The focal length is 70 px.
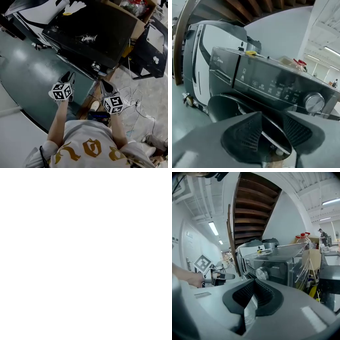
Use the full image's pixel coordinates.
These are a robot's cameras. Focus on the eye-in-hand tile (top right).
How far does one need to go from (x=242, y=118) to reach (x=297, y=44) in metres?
1.646

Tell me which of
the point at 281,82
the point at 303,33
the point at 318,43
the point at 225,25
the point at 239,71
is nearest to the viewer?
the point at 281,82

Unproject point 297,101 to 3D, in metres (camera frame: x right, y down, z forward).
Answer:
(0.123, 0.056, 0.182)

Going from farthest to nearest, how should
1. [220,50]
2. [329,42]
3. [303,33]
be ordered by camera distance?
[329,42]
[303,33]
[220,50]

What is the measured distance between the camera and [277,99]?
0.674 ft

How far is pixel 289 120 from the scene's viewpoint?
7.9 cm

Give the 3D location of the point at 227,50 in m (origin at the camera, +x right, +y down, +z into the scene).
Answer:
(-0.117, -0.127, 0.252)

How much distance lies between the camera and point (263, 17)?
3.937ft

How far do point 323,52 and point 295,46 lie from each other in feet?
10.907

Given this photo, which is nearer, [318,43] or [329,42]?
[329,42]

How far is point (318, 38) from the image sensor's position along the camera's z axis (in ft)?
5.812

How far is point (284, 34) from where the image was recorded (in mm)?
1173

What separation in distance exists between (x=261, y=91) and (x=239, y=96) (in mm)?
99

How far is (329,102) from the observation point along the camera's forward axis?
0.142m

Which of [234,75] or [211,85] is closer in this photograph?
[234,75]

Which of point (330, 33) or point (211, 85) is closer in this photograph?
point (211, 85)

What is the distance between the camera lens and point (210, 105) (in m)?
0.310

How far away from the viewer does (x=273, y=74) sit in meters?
0.193

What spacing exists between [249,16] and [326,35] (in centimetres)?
272.7

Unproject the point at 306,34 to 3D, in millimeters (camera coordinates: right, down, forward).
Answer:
(1082, -1132, 1066)

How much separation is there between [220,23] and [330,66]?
5.817 m

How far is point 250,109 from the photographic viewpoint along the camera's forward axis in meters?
0.203

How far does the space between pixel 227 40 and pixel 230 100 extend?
0.507m
